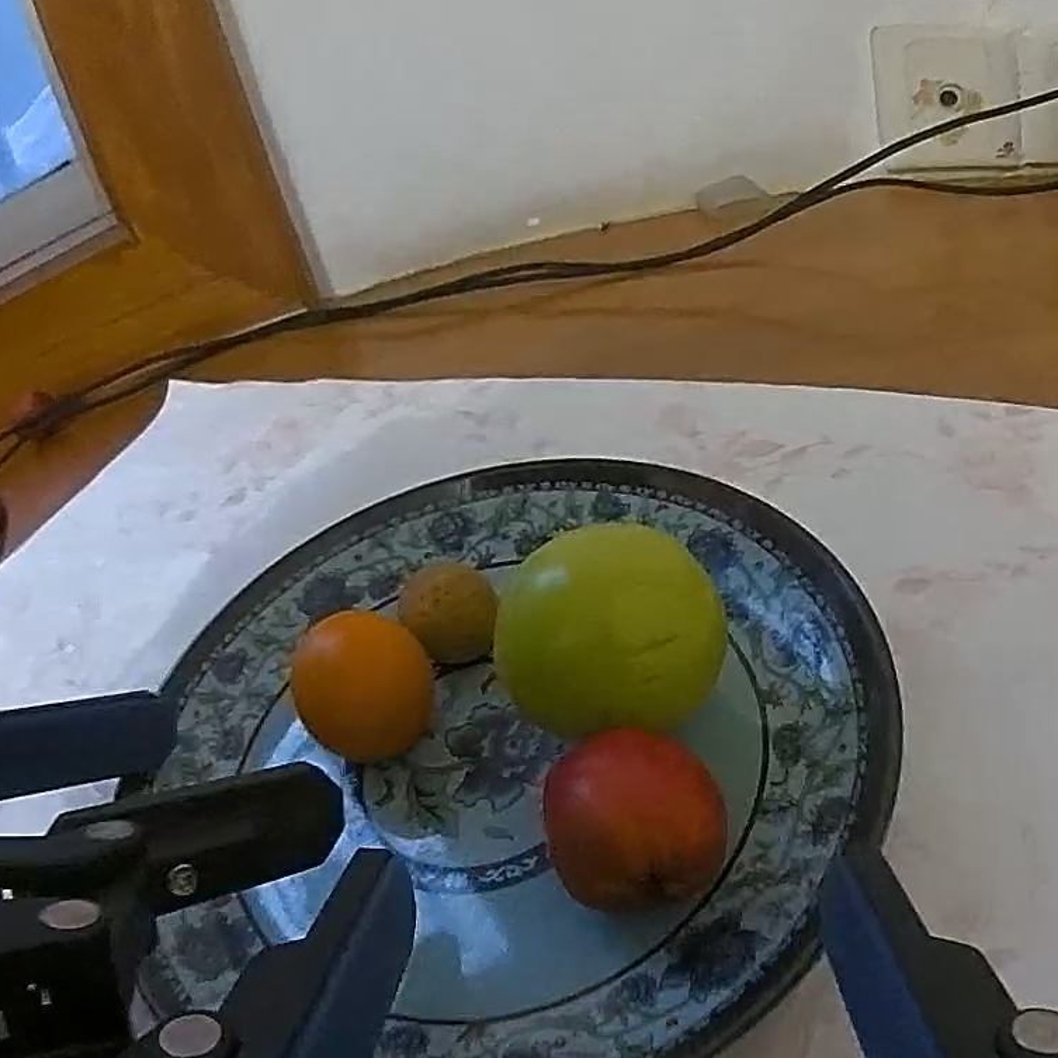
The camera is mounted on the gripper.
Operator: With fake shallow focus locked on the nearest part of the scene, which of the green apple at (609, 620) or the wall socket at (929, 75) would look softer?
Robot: the wall socket
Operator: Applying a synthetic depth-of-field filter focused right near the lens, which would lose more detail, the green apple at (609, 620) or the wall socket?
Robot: the wall socket
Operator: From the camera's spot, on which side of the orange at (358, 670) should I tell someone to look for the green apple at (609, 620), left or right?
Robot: right
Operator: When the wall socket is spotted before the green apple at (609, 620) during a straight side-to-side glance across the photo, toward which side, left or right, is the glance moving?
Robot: left
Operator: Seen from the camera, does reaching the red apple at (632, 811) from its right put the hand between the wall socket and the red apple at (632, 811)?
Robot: yes
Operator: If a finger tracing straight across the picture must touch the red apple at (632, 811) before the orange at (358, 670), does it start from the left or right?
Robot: right
